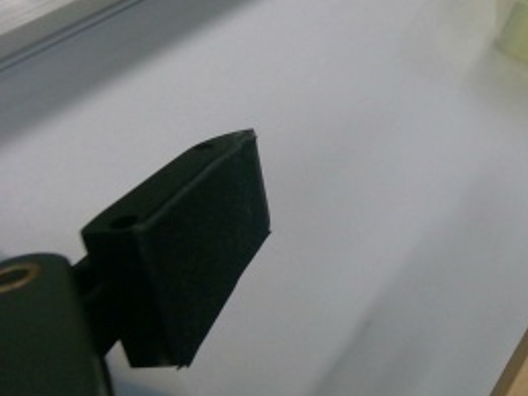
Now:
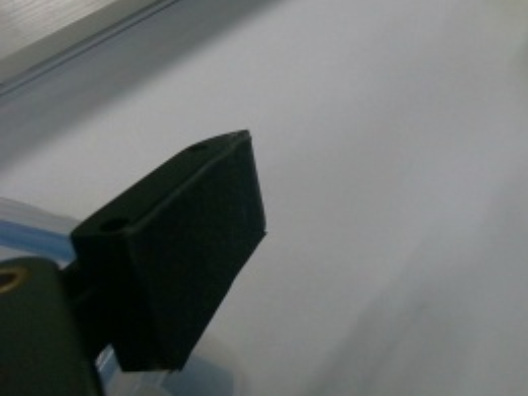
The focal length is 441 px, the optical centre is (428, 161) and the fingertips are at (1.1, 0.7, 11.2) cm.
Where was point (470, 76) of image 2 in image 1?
[424, 91]
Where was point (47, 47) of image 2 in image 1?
out of view
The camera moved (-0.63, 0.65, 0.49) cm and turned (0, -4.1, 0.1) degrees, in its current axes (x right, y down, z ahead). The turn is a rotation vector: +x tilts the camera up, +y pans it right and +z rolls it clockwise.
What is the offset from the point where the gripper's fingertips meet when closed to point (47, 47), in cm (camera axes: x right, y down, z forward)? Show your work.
In image 1: out of view, so can't triangulate
Depth ≈ 19.8 cm
Right of the camera ≈ -17.3 cm
Down from the camera ≈ -5.2 cm
Offset = (right, down, depth) - fingertips = (-17.3, -5.2, 19.8) - (1.1, 0.7, 11.2) = (-18.4, -5.9, 8.6) cm
Between the fingers? no
